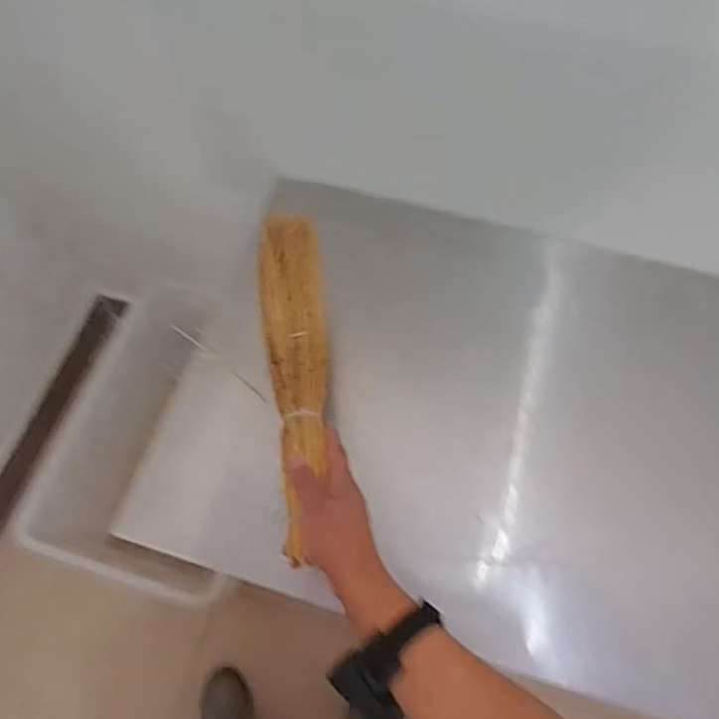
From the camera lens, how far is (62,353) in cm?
152.5

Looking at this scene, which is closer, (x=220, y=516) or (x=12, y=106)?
(x=220, y=516)

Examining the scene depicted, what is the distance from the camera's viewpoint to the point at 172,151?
1.199m

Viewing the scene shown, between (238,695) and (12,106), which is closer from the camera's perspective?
(12,106)

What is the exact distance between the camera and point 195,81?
3.777 ft

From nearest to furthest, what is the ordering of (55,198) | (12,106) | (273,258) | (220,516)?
(273,258) < (220,516) < (12,106) < (55,198)

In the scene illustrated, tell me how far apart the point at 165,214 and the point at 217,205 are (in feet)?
0.367

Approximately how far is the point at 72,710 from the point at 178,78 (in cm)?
139.7

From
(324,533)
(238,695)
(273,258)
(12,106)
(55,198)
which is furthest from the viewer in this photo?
(238,695)

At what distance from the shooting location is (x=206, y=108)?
1.179 m

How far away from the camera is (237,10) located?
1.097 m

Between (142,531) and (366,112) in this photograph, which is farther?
(366,112)

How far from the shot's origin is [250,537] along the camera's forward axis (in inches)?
31.00

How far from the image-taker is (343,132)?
125.7 cm

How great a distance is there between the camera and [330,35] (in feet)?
3.802

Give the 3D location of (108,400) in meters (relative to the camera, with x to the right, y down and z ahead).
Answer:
(-0.557, 0.091, 1.296)

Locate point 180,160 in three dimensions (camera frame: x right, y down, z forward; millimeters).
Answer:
(-372, -413, 1211)

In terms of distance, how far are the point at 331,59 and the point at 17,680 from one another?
154.2 cm

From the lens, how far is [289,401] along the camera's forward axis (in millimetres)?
614

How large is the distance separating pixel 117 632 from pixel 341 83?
1342mm

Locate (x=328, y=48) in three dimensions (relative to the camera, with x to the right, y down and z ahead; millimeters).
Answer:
(-63, -627, 1177)

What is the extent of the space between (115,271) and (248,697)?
3.292ft

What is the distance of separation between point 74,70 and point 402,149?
64.3cm
